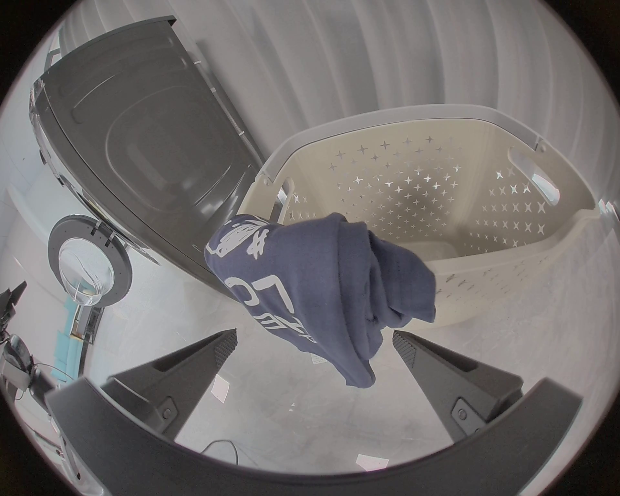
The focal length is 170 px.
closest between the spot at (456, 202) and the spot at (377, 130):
spot at (377, 130)
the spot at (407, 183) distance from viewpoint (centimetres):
29.2
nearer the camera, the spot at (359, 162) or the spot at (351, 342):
spot at (351, 342)
